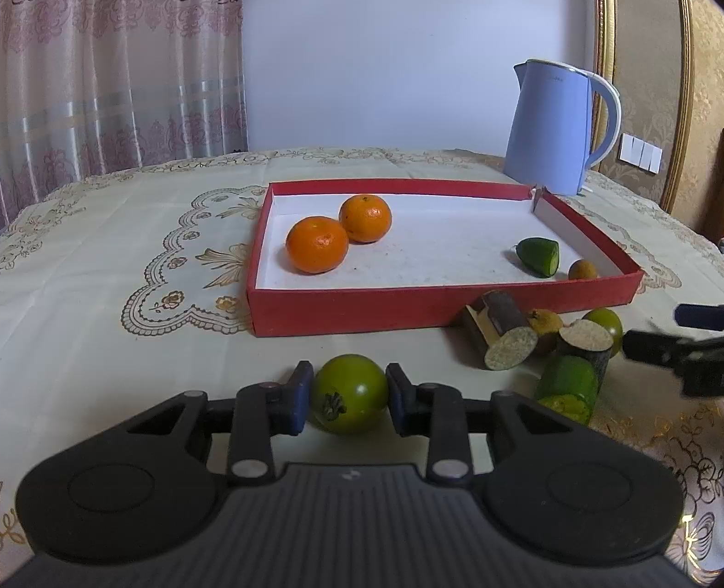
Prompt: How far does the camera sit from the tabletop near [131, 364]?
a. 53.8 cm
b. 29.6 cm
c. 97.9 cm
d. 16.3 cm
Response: d. 16.3 cm

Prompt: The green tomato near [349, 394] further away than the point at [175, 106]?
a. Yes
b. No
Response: b. No

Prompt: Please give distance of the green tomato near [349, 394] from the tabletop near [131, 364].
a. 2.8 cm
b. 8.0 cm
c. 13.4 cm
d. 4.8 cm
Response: c. 13.4 cm

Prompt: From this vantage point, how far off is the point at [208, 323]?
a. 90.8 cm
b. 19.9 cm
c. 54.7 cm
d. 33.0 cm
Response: b. 19.9 cm

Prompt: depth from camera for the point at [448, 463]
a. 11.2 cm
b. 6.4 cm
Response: b. 6.4 cm

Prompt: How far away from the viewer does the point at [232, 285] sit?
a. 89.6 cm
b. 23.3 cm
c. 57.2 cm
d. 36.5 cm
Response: b. 23.3 cm

